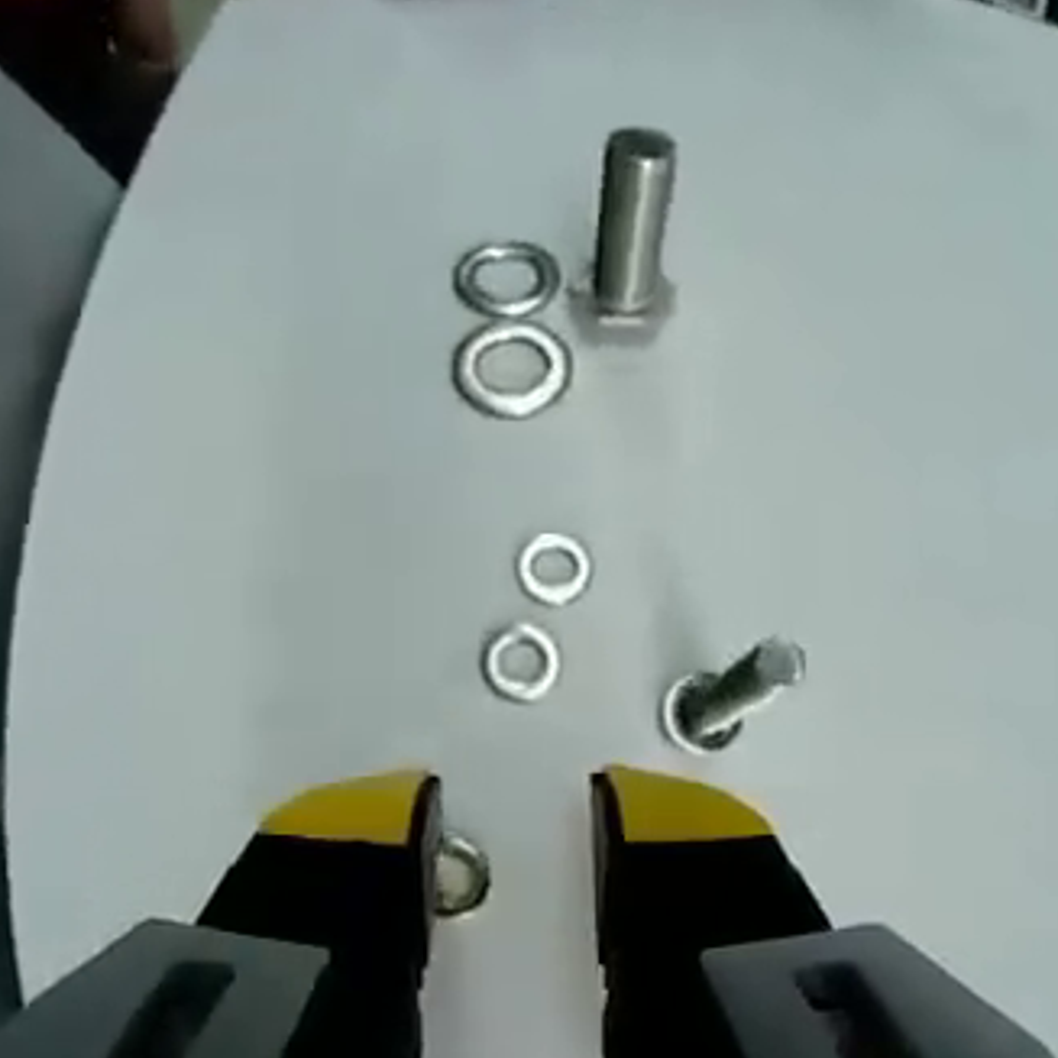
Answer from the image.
From this photo, how wide is the small washer located at (525, 690)?

1.9 cm.

Give me the depth of the small washer located at (525, 690).

15.8 cm.

